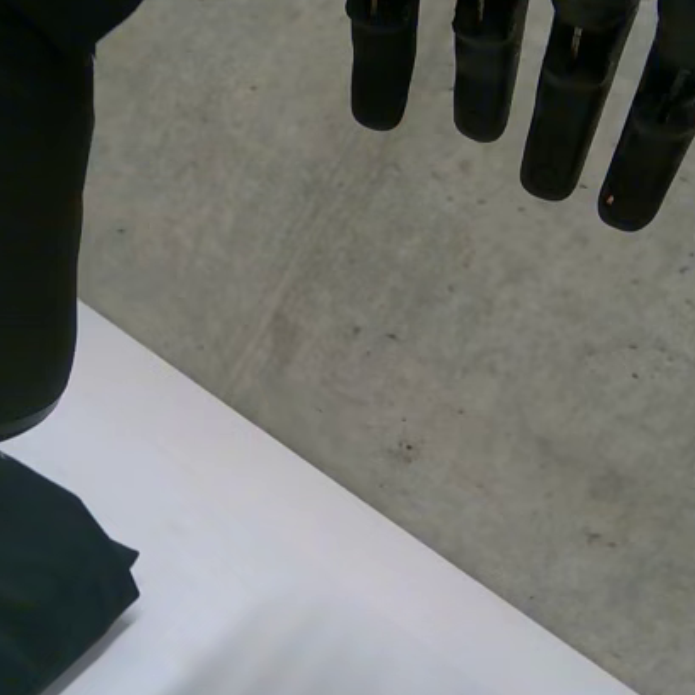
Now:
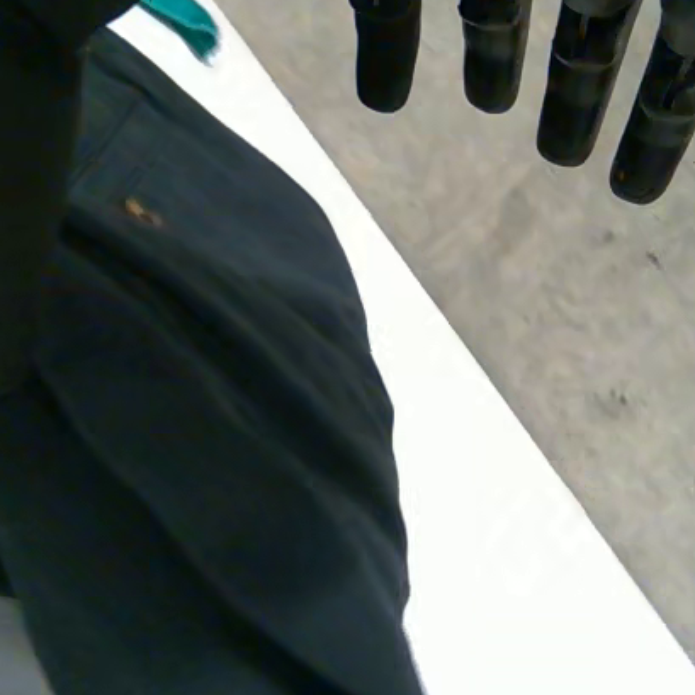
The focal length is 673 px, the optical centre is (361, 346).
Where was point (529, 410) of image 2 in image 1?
[347, 476]
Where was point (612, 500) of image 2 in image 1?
[428, 520]
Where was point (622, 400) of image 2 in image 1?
[408, 447]
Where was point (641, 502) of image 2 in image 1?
[448, 514]
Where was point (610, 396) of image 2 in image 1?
[399, 447]
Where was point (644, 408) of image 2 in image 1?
[425, 446]
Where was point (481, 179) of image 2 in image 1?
[247, 312]
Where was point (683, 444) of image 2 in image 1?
[459, 462]
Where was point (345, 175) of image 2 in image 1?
[137, 338]
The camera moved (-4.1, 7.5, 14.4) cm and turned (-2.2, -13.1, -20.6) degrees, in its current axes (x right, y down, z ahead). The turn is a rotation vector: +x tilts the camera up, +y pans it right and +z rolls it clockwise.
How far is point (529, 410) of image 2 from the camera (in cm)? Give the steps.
Match in image 1: (347, 476)
Lens distortion: small
Without the rotation = (347, 476) rotated by (2.2, 13.1, 20.6) degrees = (458, 466)
Parallax in x = 458 - 529 = -71 px
Pixels from centre = 458 - 361 = 97 px
Depth = (focal length × move right - pixels from centre × move ahead) / parallax = (673 × (-4.1) - 97 × 14.4) / (-71) = (-2759.3 - 1396.8) / (-71) = -4156.1 / (-71) = 58.5 cm
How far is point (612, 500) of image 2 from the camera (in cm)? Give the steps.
Match in image 1: (428, 520)
Lens distortion: small
Without the rotation = (428, 520) rotated by (2.2, 13.1, 20.6) degrees = (520, 540)
Parallax in x = 520 - 612 = -92 px
Pixels from centre = 520 - 361 = 159 px
Depth = (focal length × move right - pixels from centre × move ahead) / parallax = (673 × (-4.1) - 159 × 14.4) / (-92) = (-2759.3 - 2289.6) / (-92) = -5048.9 / (-92) = 54.9 cm
